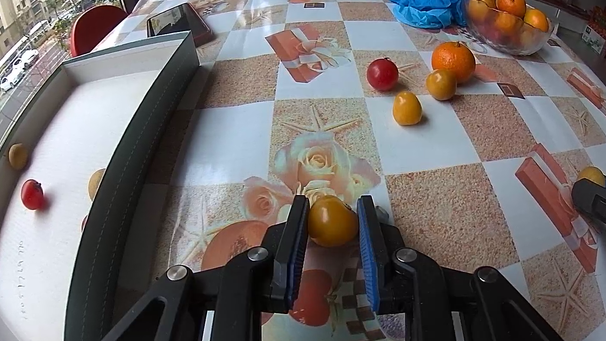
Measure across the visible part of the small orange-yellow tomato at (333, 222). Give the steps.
Actual size ~ 2.3 cm
Endpoints: (333, 194), (333, 247)
Size in the image = 247 - 194 = 53 px
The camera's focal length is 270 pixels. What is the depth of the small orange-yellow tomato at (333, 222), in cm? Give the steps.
Distance from the camera = focal length * actual size / size in the image = 270 * 2.3 / 53 = 11.7 cm
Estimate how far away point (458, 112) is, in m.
0.18
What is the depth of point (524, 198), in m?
0.13
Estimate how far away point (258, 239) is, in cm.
11.7
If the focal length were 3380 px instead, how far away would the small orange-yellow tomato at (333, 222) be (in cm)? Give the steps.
Distance from the camera = focal length * actual size / size in the image = 3380 * 2.3 / 53 = 146.7 cm
